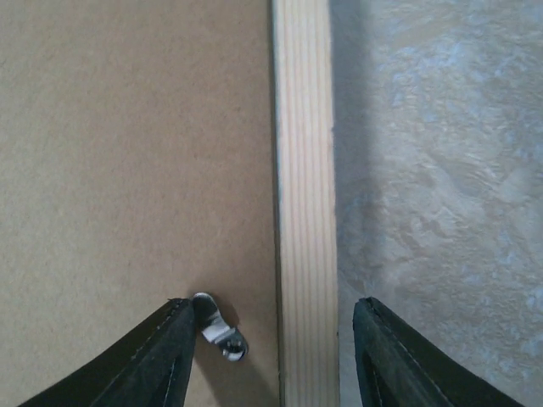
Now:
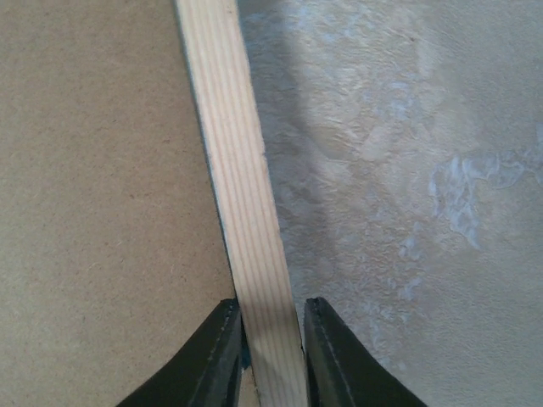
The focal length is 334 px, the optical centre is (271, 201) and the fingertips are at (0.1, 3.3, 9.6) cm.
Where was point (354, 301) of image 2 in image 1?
[471, 345]
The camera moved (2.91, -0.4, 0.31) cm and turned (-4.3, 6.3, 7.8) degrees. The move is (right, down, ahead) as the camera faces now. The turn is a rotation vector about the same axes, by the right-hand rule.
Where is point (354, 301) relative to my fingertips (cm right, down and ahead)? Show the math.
Same point in image 1: (471, 345)
Lens distortion: small
Without the rotation = (471, 345) rotated by (4.3, -6.3, -7.8) degrees = (434, 285)
Disparity in x = 434 - 354 = 80 px
Pixels from centre = 434 - 271 = 163 px
Depth = (focal length * move right - pixels from centre * move ahead) / disparity = (334 * 2.91 - 163 * 0.31) / 80 = (971.94 - 50.53) / 80 = 921.41 / 80 = 11.5 cm
Right of the camera = (x - centre x) * depth / focal length = (354 - 271) * 11.5 / 334 = 2.9 cm
Down from the camera = (y - centre y) * depth / focal length = (301 - 201) * 11.5 / 334 = 3.4 cm
Offset = (right, down, depth) - fingertips = (2.9, 3.4, 11.5) - (0.1, 3.3, 9.6) = (2.8, 0.1, 1.9) cm
Would the fingertips close on that exact spot? no
